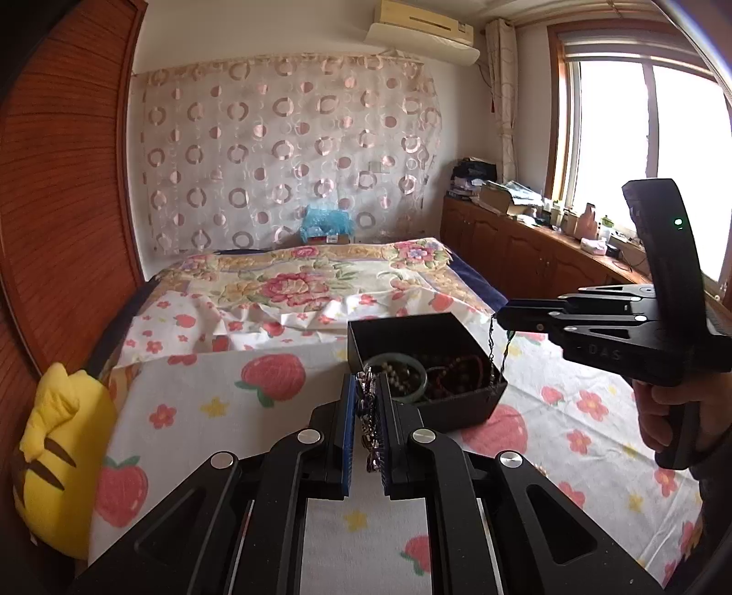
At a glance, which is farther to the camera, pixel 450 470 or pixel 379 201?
pixel 379 201

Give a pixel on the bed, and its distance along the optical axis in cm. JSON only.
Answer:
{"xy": [206, 389], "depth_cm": 27.3}

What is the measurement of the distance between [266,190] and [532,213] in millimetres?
1825

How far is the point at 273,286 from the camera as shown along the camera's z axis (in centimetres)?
108.8

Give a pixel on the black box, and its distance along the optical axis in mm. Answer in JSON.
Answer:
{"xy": [457, 403], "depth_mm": 222}

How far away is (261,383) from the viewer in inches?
11.55

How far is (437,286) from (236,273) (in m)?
0.88

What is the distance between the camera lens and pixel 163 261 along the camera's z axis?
5.748 ft

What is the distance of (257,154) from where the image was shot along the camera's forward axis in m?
1.62

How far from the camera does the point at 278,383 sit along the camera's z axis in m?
0.30

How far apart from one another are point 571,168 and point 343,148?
5.521 feet

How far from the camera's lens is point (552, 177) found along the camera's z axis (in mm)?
1480

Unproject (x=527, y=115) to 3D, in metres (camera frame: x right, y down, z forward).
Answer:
(1.228, -1.483, 1.480)

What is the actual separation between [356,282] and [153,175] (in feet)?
5.70

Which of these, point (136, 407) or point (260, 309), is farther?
point (260, 309)

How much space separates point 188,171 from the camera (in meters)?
1.51

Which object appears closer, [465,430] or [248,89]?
[465,430]

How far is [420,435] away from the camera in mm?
79

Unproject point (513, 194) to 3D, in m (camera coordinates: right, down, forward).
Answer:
(0.905, -0.716, 1.453)
